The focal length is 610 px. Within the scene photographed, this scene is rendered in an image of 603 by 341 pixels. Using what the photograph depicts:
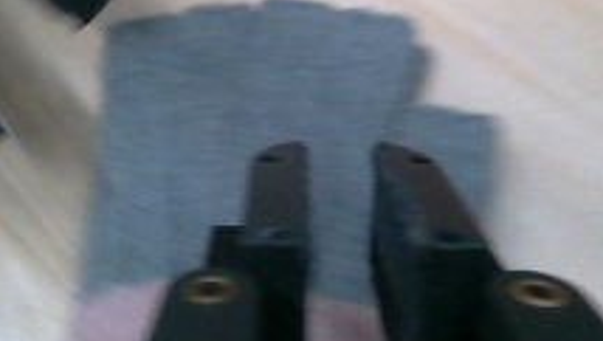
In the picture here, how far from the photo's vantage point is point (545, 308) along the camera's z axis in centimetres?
6.7

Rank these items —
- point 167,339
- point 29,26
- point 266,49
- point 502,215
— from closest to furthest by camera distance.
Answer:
point 167,339, point 502,215, point 266,49, point 29,26

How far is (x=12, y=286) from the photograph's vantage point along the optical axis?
0.17 metres

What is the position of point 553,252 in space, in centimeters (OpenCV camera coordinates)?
(6.6, 2.1, 16.3)

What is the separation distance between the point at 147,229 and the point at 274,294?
0.339 ft

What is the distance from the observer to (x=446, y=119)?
0.18 meters

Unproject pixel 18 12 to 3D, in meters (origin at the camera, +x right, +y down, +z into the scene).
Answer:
(-0.105, -0.058, 0.220)

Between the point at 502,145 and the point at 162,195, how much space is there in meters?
0.10

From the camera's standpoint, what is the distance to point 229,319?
62 millimetres

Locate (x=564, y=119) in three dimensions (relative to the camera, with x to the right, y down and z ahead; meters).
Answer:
(0.077, -0.015, 0.182)

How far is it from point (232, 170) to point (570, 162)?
96 millimetres

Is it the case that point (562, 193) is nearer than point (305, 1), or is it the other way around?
point (562, 193)

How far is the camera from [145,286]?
0.16 m

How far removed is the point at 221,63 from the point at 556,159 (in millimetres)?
104

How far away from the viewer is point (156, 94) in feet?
0.62

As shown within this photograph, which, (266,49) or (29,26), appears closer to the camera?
(266,49)

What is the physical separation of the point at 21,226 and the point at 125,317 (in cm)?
4.8

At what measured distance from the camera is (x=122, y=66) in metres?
0.20

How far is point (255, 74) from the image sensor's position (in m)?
0.19

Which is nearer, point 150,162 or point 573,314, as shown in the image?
point 573,314

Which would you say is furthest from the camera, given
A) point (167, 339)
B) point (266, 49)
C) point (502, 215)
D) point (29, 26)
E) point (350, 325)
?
point (29, 26)

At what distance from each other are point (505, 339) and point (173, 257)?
0.11m

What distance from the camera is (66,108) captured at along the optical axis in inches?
7.74
